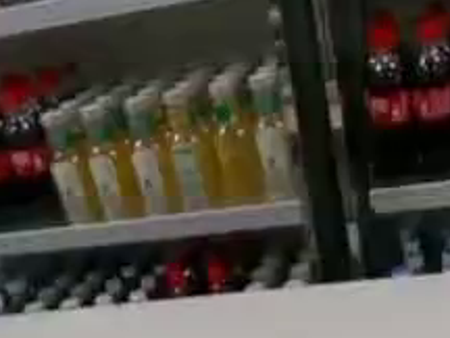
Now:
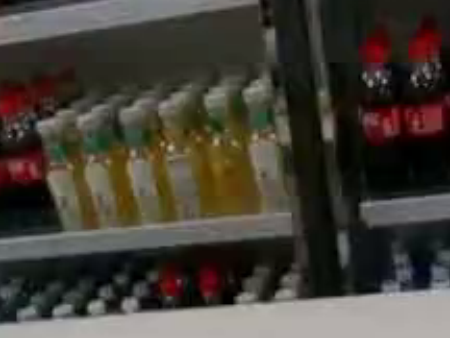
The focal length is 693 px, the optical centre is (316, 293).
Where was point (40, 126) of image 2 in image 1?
[44, 118]
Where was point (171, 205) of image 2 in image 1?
[178, 196]
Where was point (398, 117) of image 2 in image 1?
[407, 102]
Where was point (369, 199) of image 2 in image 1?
[378, 186]
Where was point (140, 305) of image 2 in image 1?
[147, 297]
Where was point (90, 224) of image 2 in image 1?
[96, 216]
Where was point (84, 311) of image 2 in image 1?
[91, 304]
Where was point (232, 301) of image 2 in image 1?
[240, 291]
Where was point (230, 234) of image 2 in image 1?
[237, 224]
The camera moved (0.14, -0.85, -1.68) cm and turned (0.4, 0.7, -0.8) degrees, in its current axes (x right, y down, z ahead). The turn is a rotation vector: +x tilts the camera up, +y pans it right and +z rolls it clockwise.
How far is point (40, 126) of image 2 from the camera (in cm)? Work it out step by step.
Match in image 1: (44, 118)
Lens distortion: small
Without the rotation = (44, 118) rotated by (-0.4, -0.7, 0.8) degrees = (37, 118)
Shift in y = 118 − 126 = -8 px, too small to triangulate
Estimated depth ≈ 115.0 cm
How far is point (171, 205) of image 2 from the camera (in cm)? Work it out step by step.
Match in image 1: (178, 196)
Lens distortion: small
Without the rotation = (178, 196) rotated by (-0.4, -0.7, 0.8) degrees = (171, 199)
Shift in y = 199 − 205 = -6 px, too small to triangulate
Estimated depth ≈ 116.8 cm
